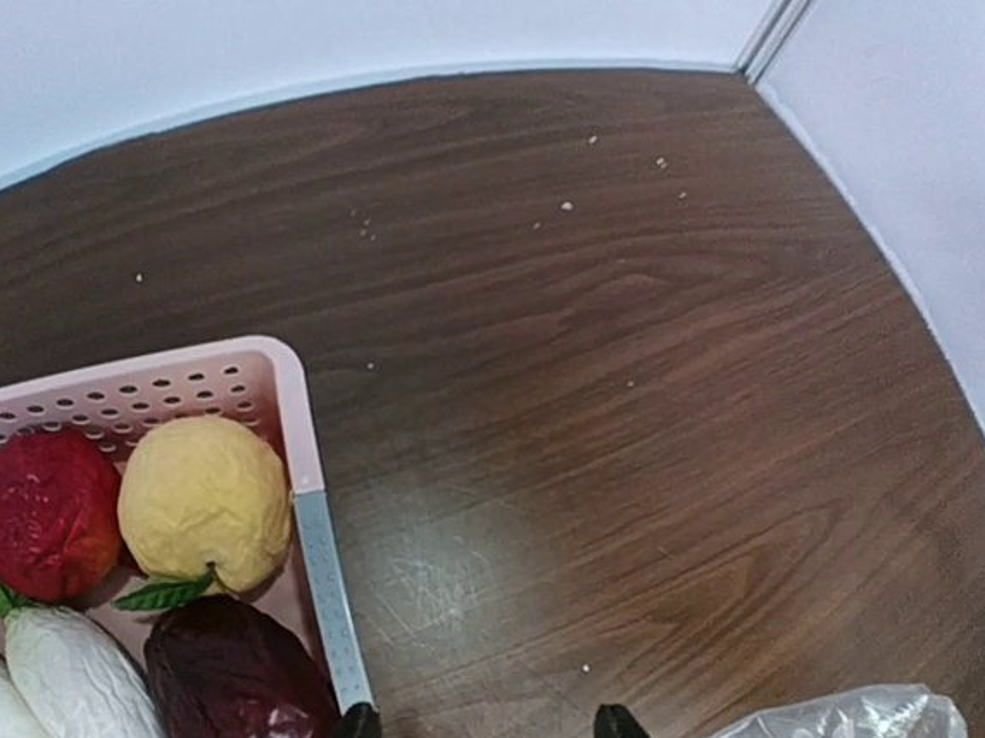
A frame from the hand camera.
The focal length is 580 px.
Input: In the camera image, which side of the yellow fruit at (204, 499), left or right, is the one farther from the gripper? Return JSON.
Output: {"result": "left"}
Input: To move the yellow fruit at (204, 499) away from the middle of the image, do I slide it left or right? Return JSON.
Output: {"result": "left"}
